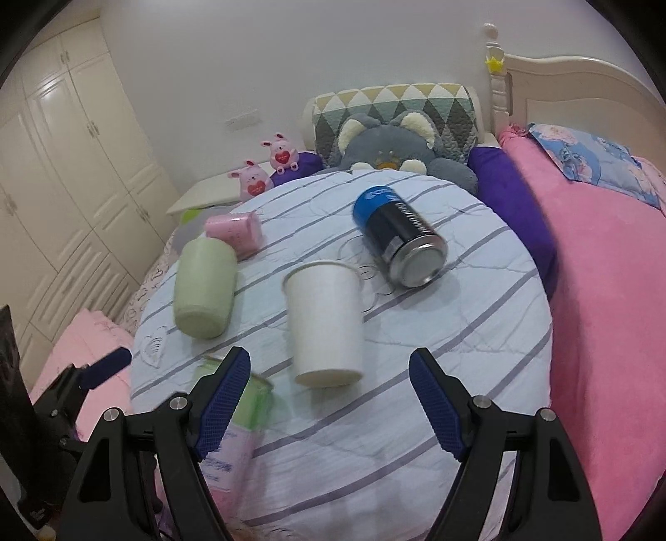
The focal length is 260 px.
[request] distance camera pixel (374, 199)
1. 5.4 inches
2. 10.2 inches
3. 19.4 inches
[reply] 2.
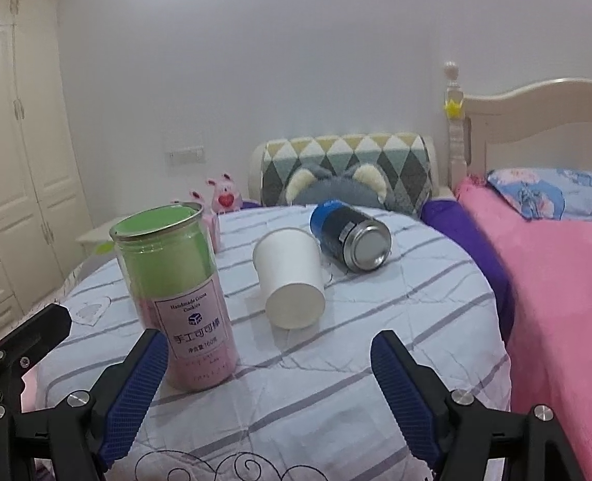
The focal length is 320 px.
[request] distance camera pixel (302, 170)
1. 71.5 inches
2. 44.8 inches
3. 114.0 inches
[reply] 2.
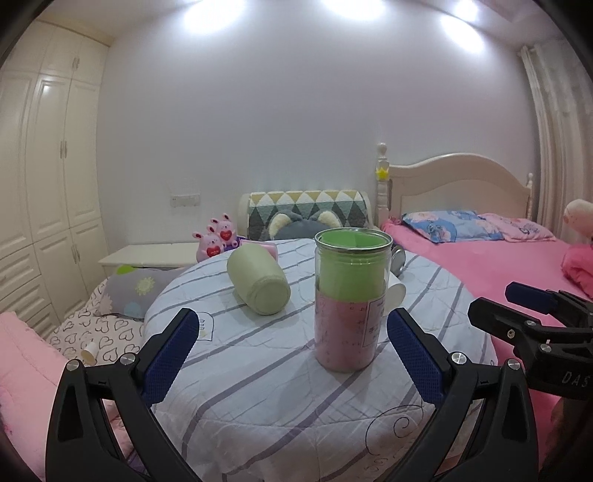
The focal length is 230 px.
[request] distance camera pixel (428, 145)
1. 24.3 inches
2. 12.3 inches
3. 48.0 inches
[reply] 3.
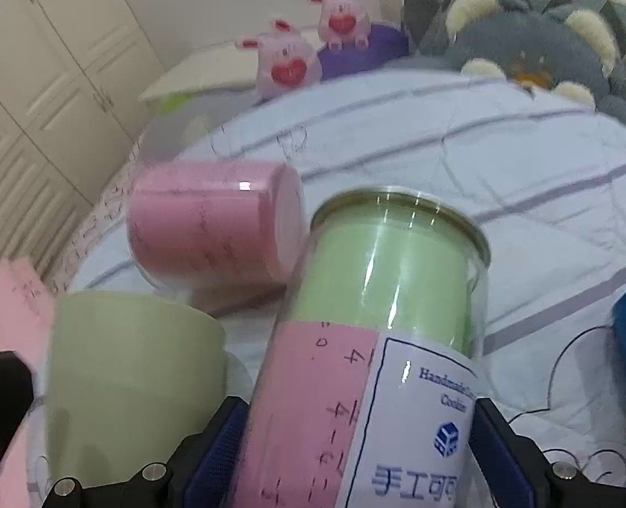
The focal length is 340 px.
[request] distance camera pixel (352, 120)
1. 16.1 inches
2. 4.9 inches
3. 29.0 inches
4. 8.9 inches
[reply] 4.
